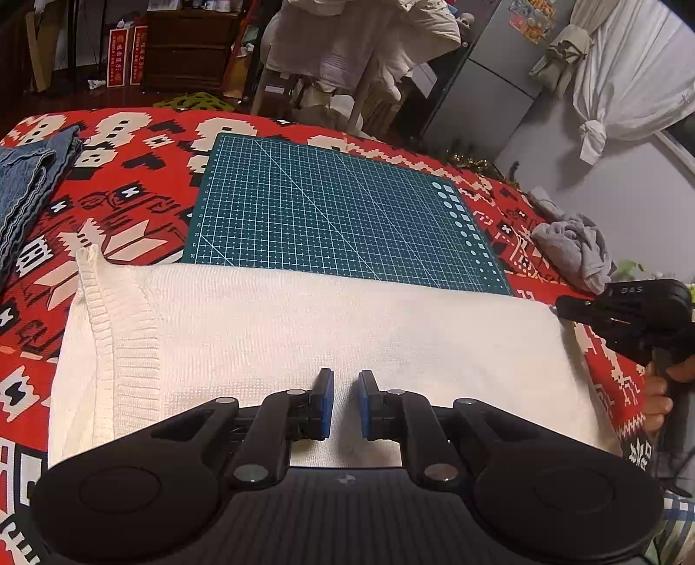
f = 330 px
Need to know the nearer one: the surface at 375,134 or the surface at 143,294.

the surface at 143,294

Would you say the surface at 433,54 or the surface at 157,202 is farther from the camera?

the surface at 433,54

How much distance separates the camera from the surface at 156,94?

around 1171 mm

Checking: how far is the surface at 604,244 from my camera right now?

around 345 mm

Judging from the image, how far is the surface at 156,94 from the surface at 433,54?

around 1337 mm

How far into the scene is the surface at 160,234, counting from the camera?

around 195 mm

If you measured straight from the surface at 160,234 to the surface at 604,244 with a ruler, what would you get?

around 519 mm

